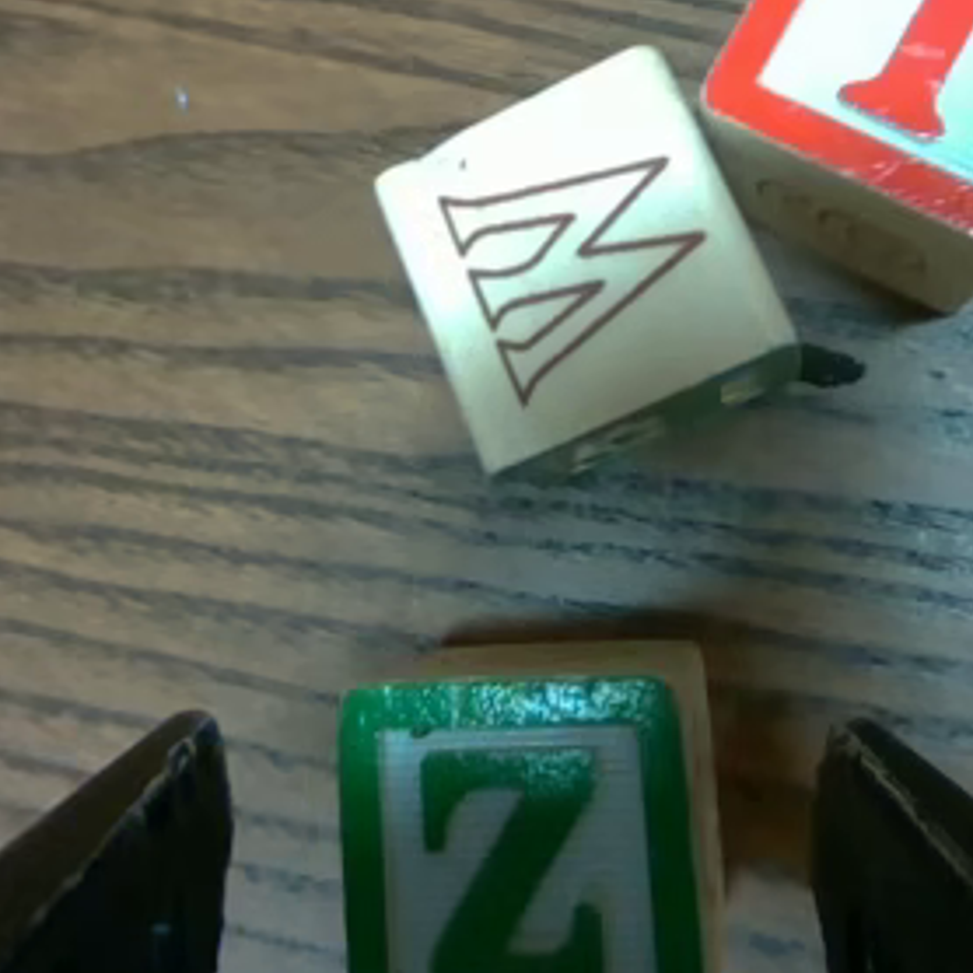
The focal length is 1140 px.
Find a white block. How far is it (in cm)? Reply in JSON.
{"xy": [607, 316], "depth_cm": 9.8}
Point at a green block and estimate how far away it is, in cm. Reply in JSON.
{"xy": [530, 824], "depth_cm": 9.3}
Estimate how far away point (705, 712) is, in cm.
11.1
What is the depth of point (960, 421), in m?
0.12
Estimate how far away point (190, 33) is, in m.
0.15
